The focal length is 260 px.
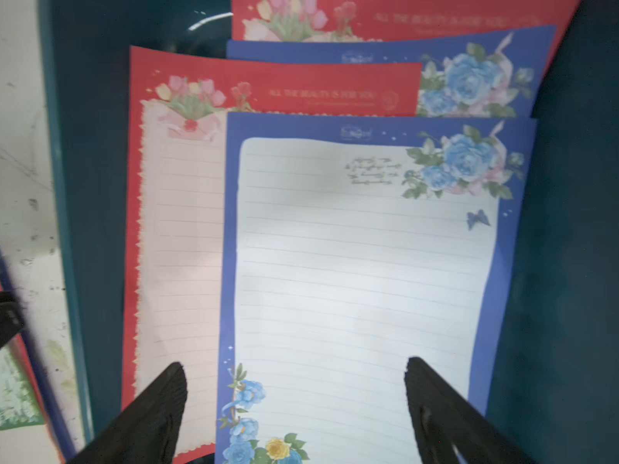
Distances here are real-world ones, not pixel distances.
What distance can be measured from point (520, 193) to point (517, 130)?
30 mm

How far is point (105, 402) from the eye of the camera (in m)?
0.138

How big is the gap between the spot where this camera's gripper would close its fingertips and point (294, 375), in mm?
96

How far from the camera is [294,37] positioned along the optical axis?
15.0 centimetres

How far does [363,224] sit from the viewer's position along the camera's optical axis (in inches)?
6.26

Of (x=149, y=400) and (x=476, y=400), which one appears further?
(x=476, y=400)

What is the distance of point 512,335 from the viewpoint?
0.155m

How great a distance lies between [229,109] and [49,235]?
0.191 m

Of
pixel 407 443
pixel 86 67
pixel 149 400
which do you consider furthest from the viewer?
pixel 407 443

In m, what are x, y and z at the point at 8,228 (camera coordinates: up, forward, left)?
(0.003, 0.208, 0.262)

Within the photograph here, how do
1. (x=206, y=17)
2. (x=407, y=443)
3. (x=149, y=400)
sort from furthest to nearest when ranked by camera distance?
1. (x=407, y=443)
2. (x=206, y=17)
3. (x=149, y=400)

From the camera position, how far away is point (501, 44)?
5.11 inches

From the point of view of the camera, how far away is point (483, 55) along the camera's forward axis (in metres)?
0.133

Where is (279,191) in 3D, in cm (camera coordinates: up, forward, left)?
(2.4, 16.2, 2.0)

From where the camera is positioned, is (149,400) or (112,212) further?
(112,212)

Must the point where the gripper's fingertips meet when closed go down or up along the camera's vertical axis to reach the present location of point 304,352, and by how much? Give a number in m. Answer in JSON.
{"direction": "down", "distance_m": 0.027}

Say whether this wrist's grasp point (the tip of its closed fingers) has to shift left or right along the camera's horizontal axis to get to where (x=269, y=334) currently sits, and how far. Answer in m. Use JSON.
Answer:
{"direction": "left", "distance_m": 0.022}

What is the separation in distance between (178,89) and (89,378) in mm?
156

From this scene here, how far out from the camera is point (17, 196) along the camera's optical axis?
0.203 meters

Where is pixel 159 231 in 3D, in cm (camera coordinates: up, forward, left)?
(0.1, 15.8, 9.6)

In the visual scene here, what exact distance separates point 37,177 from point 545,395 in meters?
0.369

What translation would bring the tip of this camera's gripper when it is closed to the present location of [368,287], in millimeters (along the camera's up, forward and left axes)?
(17, 68, -42)

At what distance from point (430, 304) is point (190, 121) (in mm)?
177

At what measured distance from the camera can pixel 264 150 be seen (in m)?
0.159

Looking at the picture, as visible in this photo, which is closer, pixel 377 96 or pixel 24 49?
pixel 377 96

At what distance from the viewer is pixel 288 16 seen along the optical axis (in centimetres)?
14.6
